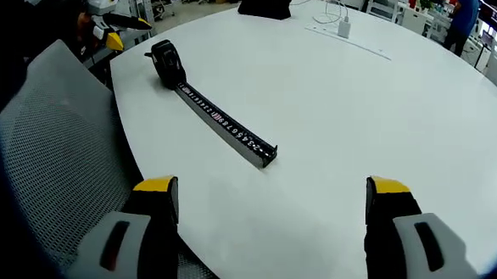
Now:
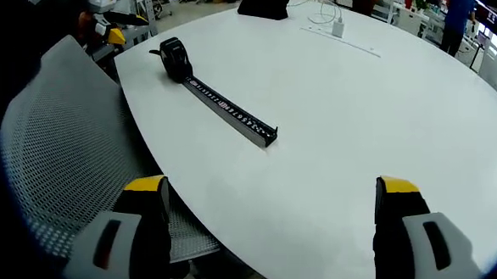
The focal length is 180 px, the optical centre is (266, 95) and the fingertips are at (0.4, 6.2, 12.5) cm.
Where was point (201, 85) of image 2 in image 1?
[194, 92]
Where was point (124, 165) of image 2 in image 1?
[113, 180]
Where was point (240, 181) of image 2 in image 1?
[237, 196]
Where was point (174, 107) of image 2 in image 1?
[165, 116]
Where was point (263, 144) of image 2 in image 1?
[261, 164]
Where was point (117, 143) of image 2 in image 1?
[107, 156]
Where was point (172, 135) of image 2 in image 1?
[160, 149]
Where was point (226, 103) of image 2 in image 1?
[219, 115]
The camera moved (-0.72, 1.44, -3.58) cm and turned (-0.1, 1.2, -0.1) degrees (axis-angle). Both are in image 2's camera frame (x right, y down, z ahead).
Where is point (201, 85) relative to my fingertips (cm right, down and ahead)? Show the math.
In image 1: (194, 92)
Lens distortion: too large to triangulate
Depth by eye ≈ 33.2 cm
Right of the camera ≈ -12.5 cm
Down from the camera ≈ -2.0 cm
Offset = (right, down, depth) - fingertips = (-12.5, -2.0, 33.2) - (0.4, 6.2, 12.5) = (-12.9, -8.2, 20.7) cm
Between the fingers? no
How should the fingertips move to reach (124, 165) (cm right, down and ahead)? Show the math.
In image 1: (113, 180)
Lens distortion: too large to triangulate
Depth by eye ≈ 18.6 cm
Right of the camera ≈ -20.7 cm
Down from the camera ≈ 10.2 cm
Offset = (right, down, depth) - fingertips = (-20.7, 10.2, 18.6) - (0.4, 6.2, 12.5) = (-21.1, 4.0, 6.1) cm
Between the fingers? no
